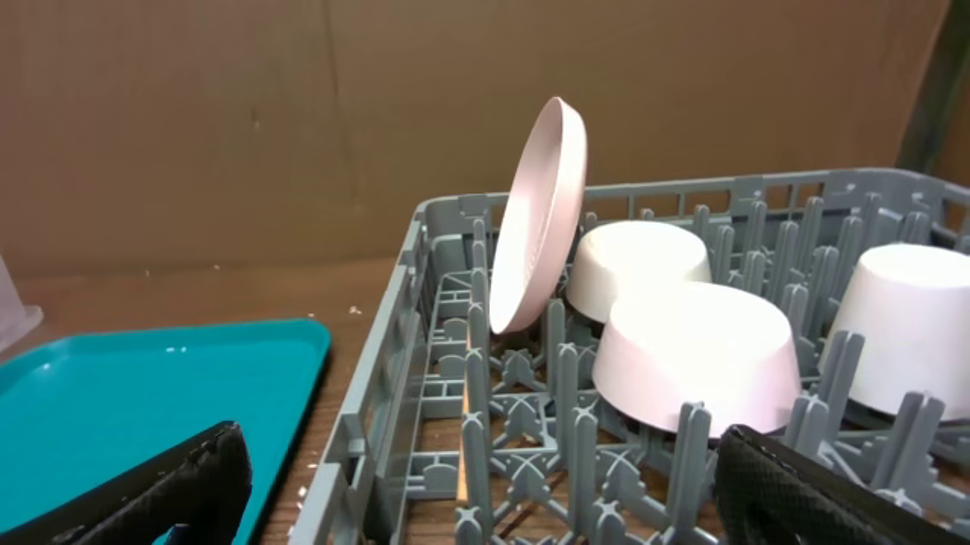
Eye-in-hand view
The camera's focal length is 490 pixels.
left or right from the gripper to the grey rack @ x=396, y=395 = Left.
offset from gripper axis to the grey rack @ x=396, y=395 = Left: 2.1 inches; down: 4.8 inches.
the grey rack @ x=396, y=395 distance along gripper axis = 6.5 inches.
